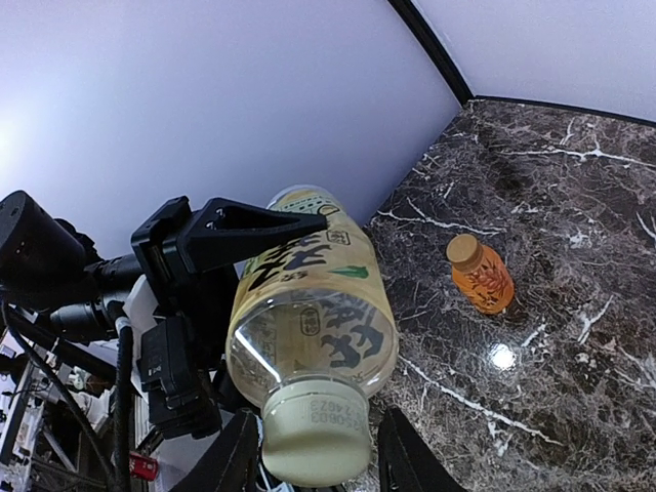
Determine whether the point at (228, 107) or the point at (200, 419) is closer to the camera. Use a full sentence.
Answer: Of the two, the point at (228, 107) and the point at (200, 419), the one nearest the camera is the point at (200, 419).
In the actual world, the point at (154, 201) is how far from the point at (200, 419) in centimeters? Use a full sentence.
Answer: The direct distance between the point at (154, 201) and the point at (200, 419) works out to 54.4 centimetres.
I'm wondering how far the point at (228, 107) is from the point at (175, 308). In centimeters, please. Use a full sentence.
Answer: From the point at (175, 308) to the point at (228, 107) it is 48.6 centimetres.
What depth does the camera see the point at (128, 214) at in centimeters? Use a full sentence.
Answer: From the lens, the point at (128, 214) is about 56.8 centimetres away.
